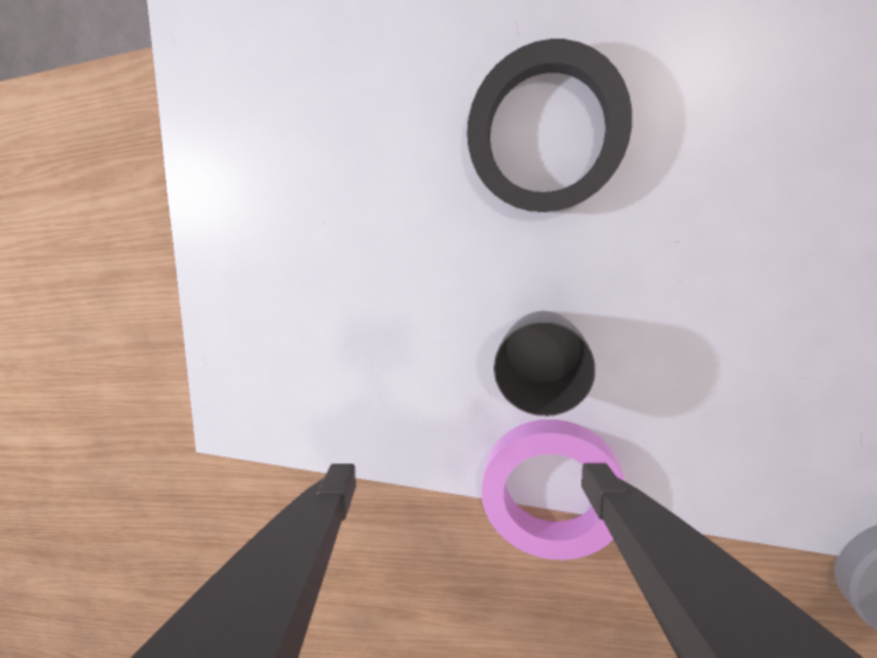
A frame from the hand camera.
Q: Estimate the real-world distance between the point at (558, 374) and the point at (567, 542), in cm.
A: 13.4 centimetres
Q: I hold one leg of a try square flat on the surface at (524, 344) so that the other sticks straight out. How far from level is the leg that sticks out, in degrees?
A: 90°
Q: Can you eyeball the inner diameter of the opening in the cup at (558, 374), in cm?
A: 6.2 centimetres
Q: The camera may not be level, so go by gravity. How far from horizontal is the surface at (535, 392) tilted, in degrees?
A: 84°
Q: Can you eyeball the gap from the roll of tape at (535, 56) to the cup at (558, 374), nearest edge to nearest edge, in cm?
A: 6.8 centimetres
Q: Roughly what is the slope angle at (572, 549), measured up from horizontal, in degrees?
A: 0°
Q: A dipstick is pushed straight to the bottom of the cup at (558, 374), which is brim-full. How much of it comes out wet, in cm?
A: 5.0 centimetres
